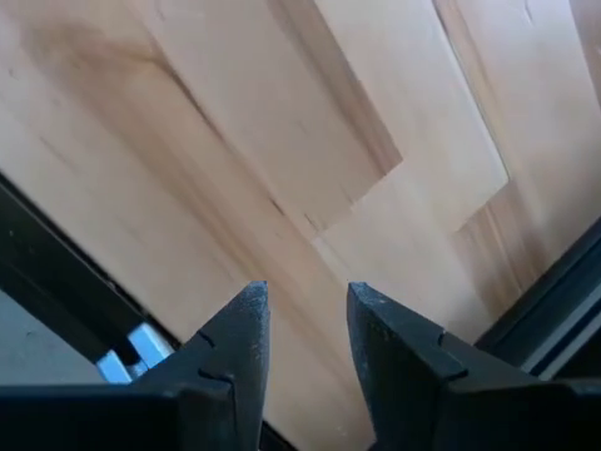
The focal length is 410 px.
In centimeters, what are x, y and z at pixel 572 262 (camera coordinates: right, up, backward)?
(11.7, -1.6, -18.2)

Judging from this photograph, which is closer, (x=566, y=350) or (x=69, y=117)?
(x=69, y=117)

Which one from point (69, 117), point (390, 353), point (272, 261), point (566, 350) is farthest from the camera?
point (566, 350)

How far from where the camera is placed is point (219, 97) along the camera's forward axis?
11.3cm

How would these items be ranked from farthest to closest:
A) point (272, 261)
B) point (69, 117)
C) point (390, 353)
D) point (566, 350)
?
point (566, 350)
point (272, 261)
point (69, 117)
point (390, 353)

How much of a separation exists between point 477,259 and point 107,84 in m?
0.146

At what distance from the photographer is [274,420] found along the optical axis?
146mm

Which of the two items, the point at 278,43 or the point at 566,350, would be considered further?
the point at 566,350

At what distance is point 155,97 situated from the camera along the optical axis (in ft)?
0.348

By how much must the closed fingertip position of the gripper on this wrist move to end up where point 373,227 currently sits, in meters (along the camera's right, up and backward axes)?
(0.022, 0.018, -0.034)

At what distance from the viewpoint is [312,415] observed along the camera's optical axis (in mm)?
152

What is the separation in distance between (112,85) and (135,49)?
0.037 feet

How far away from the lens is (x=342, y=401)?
0.513 ft

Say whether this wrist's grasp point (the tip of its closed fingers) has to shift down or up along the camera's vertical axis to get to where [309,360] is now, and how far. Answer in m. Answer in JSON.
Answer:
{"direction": "down", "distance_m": 0.029}

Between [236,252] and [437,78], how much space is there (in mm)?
89

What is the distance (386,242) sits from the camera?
147 millimetres

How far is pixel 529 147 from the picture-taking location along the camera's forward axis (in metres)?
0.164

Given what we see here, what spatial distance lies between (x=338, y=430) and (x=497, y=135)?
0.128 meters

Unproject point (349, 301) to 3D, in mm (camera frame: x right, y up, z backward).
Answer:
(12, -19, -105)

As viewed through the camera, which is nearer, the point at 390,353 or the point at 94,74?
the point at 390,353

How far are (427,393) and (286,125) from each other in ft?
0.277

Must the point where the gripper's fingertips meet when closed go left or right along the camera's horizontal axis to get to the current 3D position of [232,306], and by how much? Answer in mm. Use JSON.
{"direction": "left", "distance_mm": 18}

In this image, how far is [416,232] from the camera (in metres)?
0.151

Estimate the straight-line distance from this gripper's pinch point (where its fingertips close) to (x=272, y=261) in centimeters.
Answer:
2.6

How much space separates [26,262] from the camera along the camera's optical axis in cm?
10.2

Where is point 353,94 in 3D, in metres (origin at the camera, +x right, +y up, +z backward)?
(0.016, 0.041, -0.129)

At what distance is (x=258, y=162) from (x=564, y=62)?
12.8 cm
